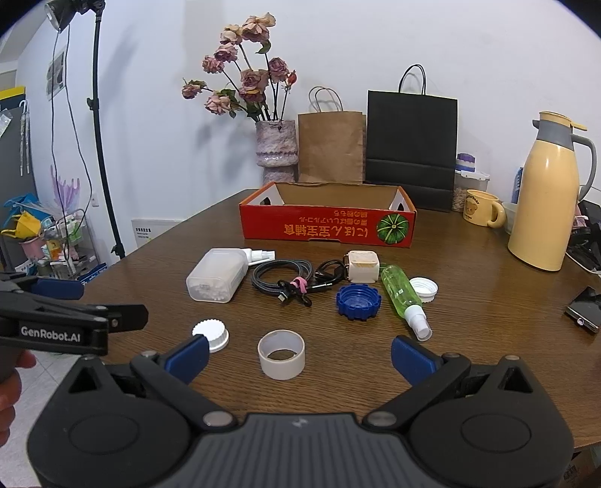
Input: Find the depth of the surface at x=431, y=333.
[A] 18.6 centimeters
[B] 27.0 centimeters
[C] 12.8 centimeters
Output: B
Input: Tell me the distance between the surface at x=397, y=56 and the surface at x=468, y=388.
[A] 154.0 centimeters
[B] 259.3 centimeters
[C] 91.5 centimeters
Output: C
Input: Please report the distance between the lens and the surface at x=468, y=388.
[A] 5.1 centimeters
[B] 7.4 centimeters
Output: B
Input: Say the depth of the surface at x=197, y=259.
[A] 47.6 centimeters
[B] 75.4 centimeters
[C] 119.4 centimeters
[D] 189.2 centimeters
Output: A
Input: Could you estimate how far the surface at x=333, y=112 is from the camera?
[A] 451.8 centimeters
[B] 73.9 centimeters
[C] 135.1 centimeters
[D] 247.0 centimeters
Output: B
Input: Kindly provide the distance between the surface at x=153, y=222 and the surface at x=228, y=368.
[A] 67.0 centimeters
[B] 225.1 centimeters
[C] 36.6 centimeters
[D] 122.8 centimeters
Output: D
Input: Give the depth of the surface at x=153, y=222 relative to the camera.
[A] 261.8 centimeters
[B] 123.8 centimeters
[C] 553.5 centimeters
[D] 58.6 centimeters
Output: B
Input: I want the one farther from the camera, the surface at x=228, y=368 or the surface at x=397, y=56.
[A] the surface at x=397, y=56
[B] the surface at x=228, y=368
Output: A
